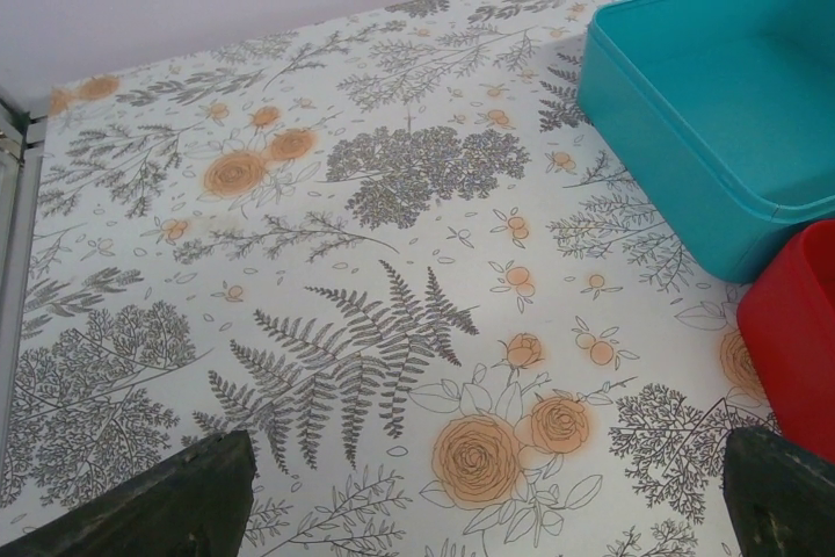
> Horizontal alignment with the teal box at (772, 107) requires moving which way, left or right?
right
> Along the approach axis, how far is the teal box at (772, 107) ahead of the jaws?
~29.0 centimeters
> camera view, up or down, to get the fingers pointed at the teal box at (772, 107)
up
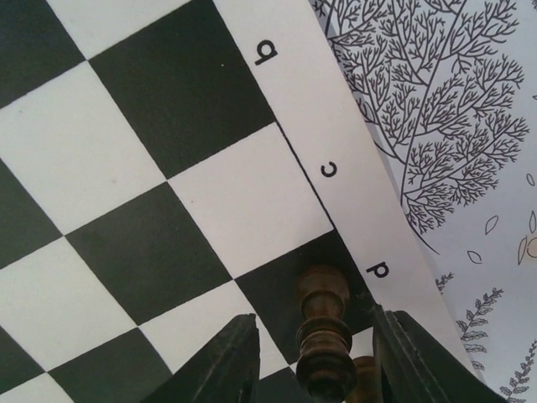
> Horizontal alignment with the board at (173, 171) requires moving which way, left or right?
left
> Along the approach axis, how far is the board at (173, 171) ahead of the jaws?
~2.6 centimeters
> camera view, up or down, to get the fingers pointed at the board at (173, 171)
up
